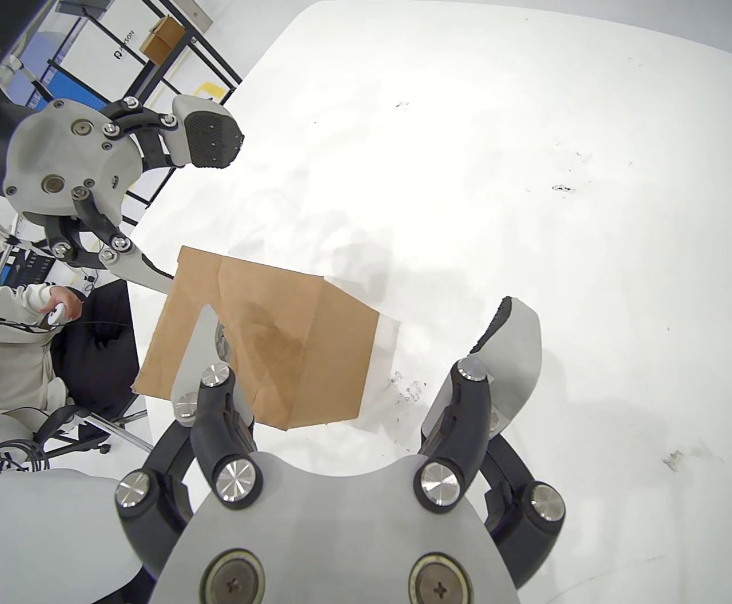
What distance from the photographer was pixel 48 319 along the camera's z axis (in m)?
0.676

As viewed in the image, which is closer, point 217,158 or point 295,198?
point 217,158

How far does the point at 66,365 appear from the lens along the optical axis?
2.244ft

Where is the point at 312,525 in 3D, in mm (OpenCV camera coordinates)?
(-7, 44, 52)

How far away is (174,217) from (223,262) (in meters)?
0.412

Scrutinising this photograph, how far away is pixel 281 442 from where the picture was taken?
22.7cm

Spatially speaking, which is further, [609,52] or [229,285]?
[609,52]

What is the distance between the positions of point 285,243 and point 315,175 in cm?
8.4

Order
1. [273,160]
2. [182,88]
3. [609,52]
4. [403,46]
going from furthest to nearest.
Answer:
[182,88] > [273,160] > [403,46] > [609,52]

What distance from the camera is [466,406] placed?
6.9 cm

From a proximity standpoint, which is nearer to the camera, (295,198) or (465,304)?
(465,304)

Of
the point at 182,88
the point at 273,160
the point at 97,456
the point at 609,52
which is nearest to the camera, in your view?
the point at 609,52

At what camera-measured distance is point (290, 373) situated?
0.453 feet

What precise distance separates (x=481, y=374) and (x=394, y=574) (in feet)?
0.162

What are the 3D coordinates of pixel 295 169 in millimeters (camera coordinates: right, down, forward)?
(-63, -153, 327)

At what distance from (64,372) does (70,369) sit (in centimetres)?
1.8

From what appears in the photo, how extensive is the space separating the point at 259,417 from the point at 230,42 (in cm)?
363.1

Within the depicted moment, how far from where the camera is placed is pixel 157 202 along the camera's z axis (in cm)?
53.4

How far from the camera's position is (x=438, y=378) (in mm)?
177

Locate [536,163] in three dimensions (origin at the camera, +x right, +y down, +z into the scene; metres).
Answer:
(0.134, -0.094, 0.181)

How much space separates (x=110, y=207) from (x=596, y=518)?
31.6 cm

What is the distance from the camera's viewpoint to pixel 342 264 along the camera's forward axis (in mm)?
247

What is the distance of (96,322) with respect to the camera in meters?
0.748
